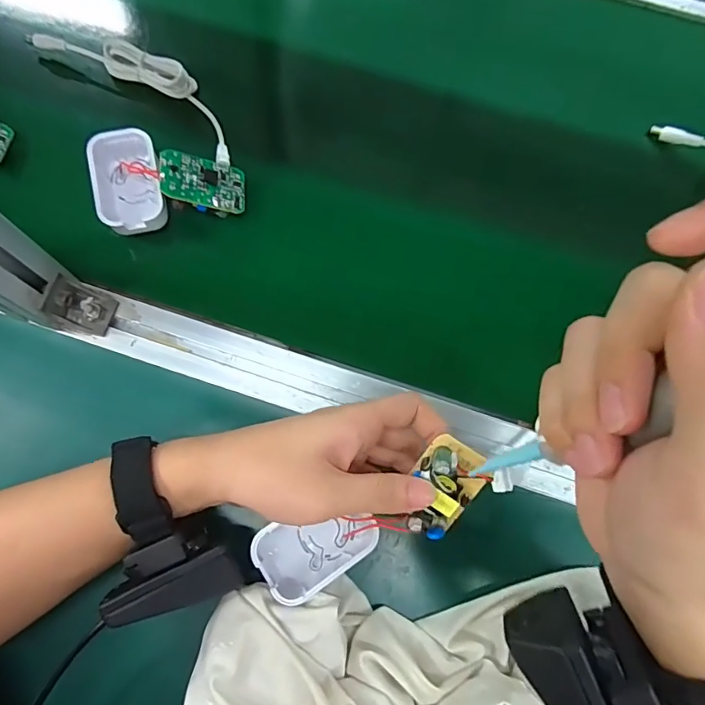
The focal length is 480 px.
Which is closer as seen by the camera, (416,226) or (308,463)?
(308,463)

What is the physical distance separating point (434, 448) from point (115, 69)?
1.297 ft

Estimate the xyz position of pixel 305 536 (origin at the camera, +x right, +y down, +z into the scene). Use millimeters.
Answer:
(-30, 115, 297)

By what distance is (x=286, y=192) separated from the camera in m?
0.473

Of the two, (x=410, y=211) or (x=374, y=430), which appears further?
(x=410, y=211)

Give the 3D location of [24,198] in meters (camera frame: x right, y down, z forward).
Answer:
(-0.256, -0.120, 0.371)

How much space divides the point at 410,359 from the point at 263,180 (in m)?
0.240

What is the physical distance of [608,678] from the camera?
0.170 meters

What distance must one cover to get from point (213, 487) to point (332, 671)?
12.1 centimetres

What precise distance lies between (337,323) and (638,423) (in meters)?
0.396

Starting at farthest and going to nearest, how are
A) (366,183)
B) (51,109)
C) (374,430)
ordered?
(366,183) > (51,109) > (374,430)

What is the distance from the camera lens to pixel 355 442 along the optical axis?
264 mm

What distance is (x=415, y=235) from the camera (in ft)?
1.734

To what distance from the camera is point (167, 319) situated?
0.346 metres

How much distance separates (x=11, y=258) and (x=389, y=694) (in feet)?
1.078

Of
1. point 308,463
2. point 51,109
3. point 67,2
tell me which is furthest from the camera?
point 67,2

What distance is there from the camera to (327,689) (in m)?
0.249

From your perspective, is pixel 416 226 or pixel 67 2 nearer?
pixel 416 226

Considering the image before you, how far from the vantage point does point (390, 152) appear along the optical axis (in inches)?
19.78

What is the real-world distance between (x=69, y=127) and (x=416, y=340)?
37.9cm

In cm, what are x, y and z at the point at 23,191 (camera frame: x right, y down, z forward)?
(-25.9, -12.6, 37.3)

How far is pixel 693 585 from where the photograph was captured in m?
0.141

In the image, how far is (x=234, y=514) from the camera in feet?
1.030
